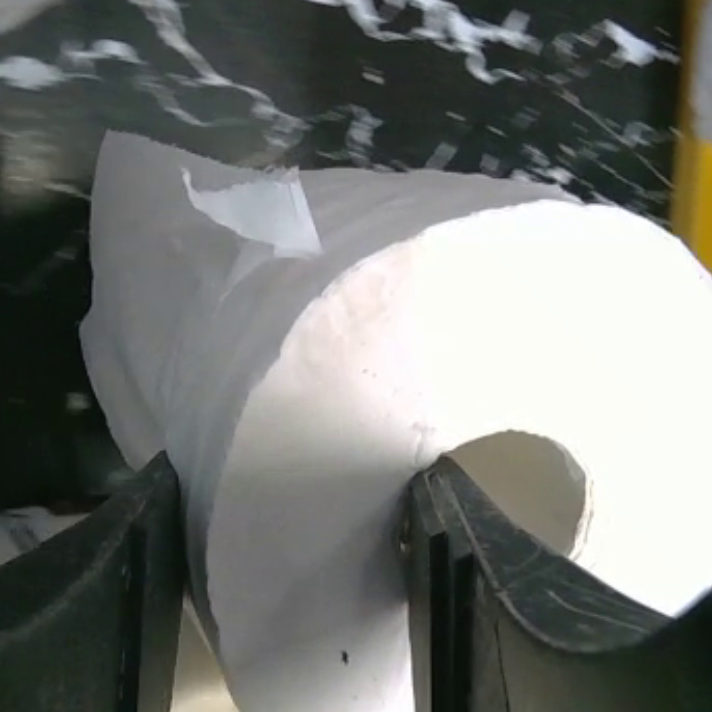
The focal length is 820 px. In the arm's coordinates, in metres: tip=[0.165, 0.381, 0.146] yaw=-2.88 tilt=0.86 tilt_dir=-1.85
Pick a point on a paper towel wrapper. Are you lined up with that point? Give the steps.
Paper towel wrapper: at (310, 335)
Spot straight below the gripper: (306, 467)
Error right in the image ≈ -0.013 m
Error up in the image ≈ 0.027 m
Image right, in the arm's axes = (cos(yaw), sin(yaw)) = (cos(-2.88), sin(-2.88)) = (-0.966, -0.259)
Image up, in the arm's axes = (-sin(yaw), cos(yaw)) = (0.259, -0.966)
Move = error right × image right + error up × image up = -0.013 × (-0.966, -0.259) + 0.027 × (0.259, -0.966) = (0.020, -0.023) m
Goal = tip + move = (0.165, 0.381) + (0.020, -0.023) = (0.185, 0.358) m
Length of the move = √(0.020² + (-0.023)²) = 0.030 m
Lined up (within 0.02 m)? 0.030 ≥ 0.02, so no
